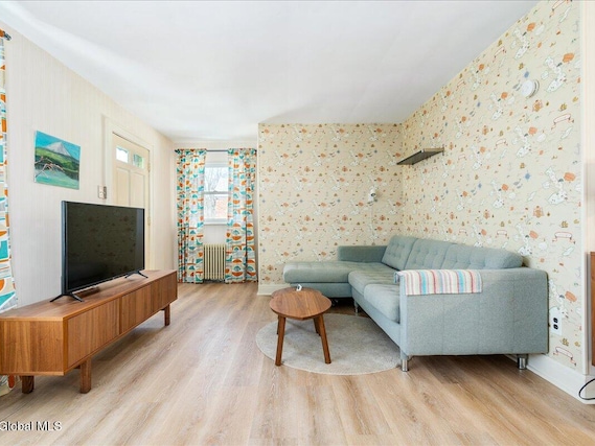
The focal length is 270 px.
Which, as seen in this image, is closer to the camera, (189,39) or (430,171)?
(189,39)

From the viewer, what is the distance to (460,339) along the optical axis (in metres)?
1.86

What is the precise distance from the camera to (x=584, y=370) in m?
1.61

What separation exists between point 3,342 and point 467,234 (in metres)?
3.58

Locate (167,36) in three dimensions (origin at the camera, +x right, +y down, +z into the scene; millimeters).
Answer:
(-995, -1430, 1995)

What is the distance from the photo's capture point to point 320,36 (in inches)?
80.8

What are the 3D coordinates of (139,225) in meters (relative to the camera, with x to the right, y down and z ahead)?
(-1.63, 0.02, 2.67)

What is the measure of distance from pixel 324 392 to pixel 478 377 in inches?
43.3

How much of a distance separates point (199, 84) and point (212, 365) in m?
2.64

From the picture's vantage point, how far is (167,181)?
4.61m

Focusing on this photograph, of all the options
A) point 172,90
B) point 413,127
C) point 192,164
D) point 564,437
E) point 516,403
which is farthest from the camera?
point 192,164

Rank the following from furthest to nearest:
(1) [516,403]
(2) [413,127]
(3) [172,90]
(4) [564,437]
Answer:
(2) [413,127] > (3) [172,90] > (1) [516,403] > (4) [564,437]

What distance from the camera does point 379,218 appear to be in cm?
409

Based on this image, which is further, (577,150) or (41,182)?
(41,182)

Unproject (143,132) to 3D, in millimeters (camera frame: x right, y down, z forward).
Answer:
(-2230, -1315, 3763)

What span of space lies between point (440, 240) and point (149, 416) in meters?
3.02

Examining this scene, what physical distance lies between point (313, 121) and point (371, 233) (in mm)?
1909

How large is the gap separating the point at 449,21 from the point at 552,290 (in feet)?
6.59

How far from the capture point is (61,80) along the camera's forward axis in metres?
2.30

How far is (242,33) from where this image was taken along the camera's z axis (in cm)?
200

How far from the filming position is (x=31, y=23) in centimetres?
185

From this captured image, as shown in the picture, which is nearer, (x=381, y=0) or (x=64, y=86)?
(x=381, y=0)

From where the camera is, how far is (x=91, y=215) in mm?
2016
